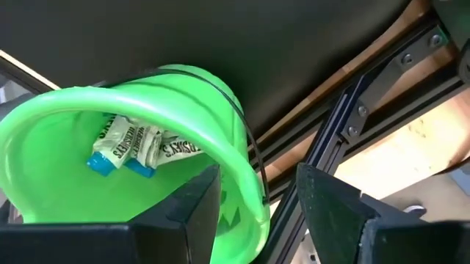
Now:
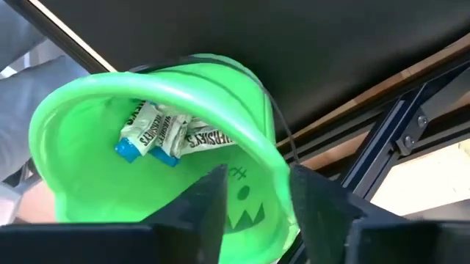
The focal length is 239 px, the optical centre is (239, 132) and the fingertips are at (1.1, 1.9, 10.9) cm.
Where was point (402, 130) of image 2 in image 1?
[345, 122]
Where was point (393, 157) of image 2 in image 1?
[342, 147]
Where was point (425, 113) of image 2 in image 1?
[364, 103]
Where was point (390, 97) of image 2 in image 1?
[336, 92]
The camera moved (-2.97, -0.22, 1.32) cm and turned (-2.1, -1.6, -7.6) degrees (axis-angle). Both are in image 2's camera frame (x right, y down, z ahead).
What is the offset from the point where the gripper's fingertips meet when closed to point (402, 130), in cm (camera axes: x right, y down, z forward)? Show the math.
In image 1: (345, 122)
Lens distortion: small
Without the rotation = (345, 122) rotated by (2.1, 1.6, 7.6) degrees = (354, 128)
Shift in x = 354 - 402 = -48 px
Pixels from centre = 354 - 239 = 115 px
Depth = (focal length * move right - pixels from centre * move ahead) / shift = (239 * (-2.97) - 115 * 1.32) / (-48) = (-709.83 - 151.8) / (-48) = -861.63 / (-48) = 18.0 cm
Right of the camera = (x - centre x) * depth / focal length = (402 - 239) * 18.0 / 239 = 12.3 cm
Down from the camera = (y - centre y) * depth / focal length = (130 - 132) * 18.0 / 239 = -0.2 cm
From the fingertips = (right, down, depth) - fingertips = (12.3, -0.2, 18.0) - (1.1, 1.9, 10.9) = (11.2, -2.1, 7.1) cm
Would the fingertips close on that exact spot? no
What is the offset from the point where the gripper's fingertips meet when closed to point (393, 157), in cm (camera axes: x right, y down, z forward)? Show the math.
In image 1: (342, 147)
Lens distortion: small
Without the rotation = (342, 147) rotated by (2.1, 1.6, 7.6) degrees = (347, 152)
Shift in x = 347 - 393 = -46 px
Pixels from centre = 347 - 239 = 108 px
Depth = (focal length * move right - pixels from centre * move ahead) / shift = (239 * (-2.97) - 108 * 1.32) / (-46) = (-709.83 - 142.56) / (-46) = -852.39 / (-46) = 18.5 cm
Right of the camera ≈ 12.1 cm
Down from the camera ≈ 2.0 cm
From the fingertips = (right, down, depth) - fingertips = (12.1, 2.0, 18.5) - (1.1, 1.9, 10.9) = (11.0, 0.1, 7.6) cm
Would the fingertips close on that exact spot? no
